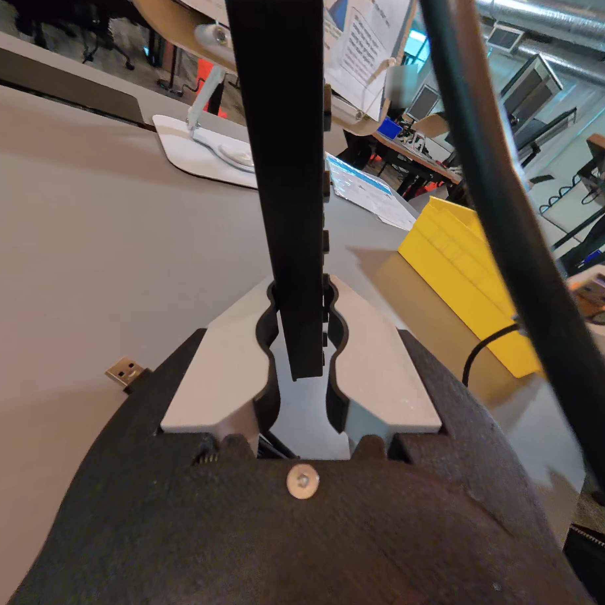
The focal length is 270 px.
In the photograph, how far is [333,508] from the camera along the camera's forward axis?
0.047 meters

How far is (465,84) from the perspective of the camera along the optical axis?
4.9 cm

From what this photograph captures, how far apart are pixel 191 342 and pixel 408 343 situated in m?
0.072

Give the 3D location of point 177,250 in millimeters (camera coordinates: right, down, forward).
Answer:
(-111, -46, 237)

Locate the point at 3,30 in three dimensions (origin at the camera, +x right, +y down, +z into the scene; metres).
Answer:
(-2.016, -1.839, 1.811)

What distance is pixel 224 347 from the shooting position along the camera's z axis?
0.086m

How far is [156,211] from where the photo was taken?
259mm

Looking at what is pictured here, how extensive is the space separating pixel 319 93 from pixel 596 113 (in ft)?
25.711

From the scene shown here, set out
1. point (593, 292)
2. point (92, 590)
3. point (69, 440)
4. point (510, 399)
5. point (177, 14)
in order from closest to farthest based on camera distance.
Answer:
point (92, 590) < point (593, 292) < point (69, 440) < point (177, 14) < point (510, 399)

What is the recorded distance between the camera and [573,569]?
23.9 cm

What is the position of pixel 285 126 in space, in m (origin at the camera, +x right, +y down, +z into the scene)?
(-0.004, -0.046, 0.069)

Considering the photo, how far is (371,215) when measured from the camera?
0.554 metres

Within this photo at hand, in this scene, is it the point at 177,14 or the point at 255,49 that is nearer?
the point at 255,49

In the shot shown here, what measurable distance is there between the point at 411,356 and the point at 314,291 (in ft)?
0.154

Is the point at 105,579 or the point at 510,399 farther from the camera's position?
the point at 510,399

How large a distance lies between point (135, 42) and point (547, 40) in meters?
6.952

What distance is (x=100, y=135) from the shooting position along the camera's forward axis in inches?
11.98

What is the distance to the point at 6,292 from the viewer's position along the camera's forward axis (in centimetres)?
15.5

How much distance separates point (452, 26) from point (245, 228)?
0.281 metres

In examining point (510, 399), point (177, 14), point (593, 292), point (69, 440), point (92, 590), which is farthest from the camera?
point (510, 399)

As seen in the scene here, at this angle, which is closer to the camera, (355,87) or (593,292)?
(593,292)

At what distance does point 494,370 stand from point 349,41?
44.1 centimetres

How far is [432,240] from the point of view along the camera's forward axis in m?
0.419
